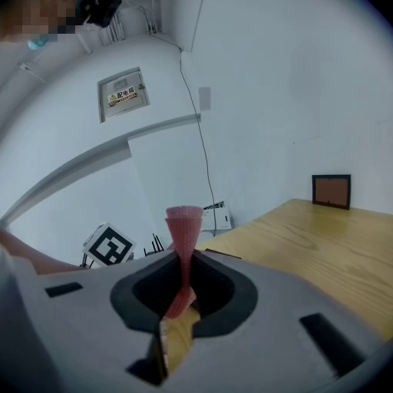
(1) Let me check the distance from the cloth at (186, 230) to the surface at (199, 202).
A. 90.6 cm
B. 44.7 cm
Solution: A. 90.6 cm
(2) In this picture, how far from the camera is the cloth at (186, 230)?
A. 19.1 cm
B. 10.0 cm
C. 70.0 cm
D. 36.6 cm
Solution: B. 10.0 cm
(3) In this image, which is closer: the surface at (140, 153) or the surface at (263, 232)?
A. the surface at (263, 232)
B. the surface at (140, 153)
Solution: A. the surface at (263, 232)
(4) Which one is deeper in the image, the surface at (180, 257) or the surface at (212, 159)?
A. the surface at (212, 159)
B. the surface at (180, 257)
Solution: A. the surface at (212, 159)
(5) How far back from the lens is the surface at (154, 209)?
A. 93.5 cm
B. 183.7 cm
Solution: A. 93.5 cm
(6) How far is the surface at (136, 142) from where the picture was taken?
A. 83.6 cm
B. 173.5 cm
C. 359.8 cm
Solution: A. 83.6 cm
